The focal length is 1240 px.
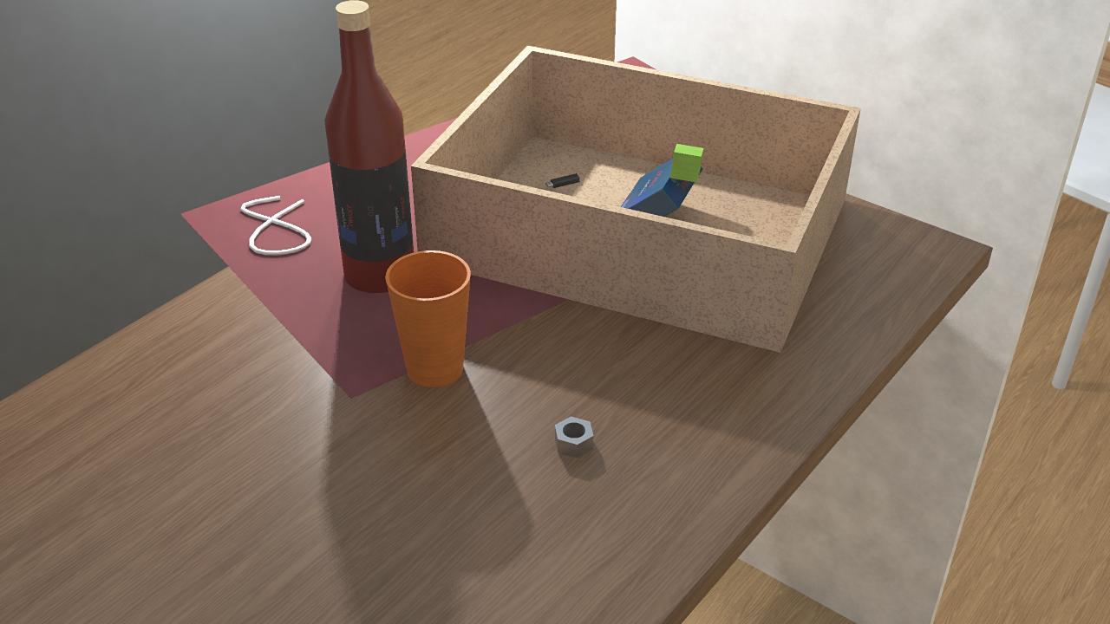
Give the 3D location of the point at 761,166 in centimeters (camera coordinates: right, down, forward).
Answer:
(24.1, -16.9, 144.3)

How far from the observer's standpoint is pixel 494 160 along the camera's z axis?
4.744 feet

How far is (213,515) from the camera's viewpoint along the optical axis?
3.435 ft

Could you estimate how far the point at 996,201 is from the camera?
5.069 ft

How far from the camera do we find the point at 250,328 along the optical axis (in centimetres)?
124.7

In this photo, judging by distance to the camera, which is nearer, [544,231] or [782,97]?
[544,231]

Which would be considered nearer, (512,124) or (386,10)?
(512,124)

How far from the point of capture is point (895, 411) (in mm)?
1816

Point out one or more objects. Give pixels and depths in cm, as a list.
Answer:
- nut (577, 431): 112.0 cm
- cup (430, 318): 111.4 cm

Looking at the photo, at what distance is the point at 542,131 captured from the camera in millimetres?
1535

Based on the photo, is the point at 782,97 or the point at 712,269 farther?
the point at 782,97

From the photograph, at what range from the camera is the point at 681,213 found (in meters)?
1.409

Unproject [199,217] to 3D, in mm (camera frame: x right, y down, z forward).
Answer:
(-404, -108, 1406)

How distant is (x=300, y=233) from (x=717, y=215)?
0.469m

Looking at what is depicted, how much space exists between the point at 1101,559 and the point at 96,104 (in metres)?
1.827

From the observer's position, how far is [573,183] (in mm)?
1457

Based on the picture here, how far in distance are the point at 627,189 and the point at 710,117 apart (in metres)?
0.127

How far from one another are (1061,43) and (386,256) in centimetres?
79.4
